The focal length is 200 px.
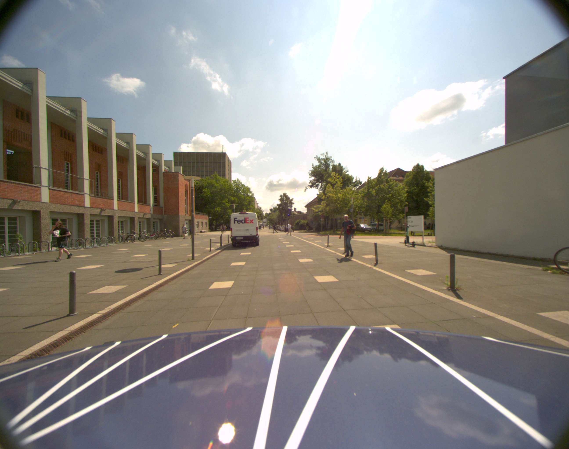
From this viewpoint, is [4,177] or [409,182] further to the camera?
[409,182]

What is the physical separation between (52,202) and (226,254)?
12.4 meters

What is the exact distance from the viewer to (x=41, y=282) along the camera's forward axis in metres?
6.17

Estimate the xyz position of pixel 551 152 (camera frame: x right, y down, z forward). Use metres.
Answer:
(8.90, -2.50, 6.69)

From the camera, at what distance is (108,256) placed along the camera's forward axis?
11156 mm

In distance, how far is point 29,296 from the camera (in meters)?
4.97

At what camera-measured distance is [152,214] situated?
973 inches

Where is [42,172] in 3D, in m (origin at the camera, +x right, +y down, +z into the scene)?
(-15.43, -3.42, 12.65)

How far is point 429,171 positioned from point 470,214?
42.0 m

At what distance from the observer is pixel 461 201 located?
9.82 metres

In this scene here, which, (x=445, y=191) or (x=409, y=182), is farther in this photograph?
(x=409, y=182)

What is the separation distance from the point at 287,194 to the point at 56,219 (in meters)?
40.4

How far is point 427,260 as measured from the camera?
8.11 meters

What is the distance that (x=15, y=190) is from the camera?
11.3 m

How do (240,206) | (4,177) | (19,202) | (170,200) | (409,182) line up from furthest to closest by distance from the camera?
(240,206) → (409,182) → (170,200) → (4,177) → (19,202)

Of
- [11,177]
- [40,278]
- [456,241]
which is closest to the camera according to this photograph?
[40,278]

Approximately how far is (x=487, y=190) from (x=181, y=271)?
1321 cm

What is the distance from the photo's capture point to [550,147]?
6.71m

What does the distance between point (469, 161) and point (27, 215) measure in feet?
81.2

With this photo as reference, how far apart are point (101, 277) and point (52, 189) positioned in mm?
11968

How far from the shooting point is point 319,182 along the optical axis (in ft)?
161

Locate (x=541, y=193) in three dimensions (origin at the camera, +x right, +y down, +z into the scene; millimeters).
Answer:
(8903, -1148, 6965)

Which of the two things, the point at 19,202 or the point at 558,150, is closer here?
the point at 558,150
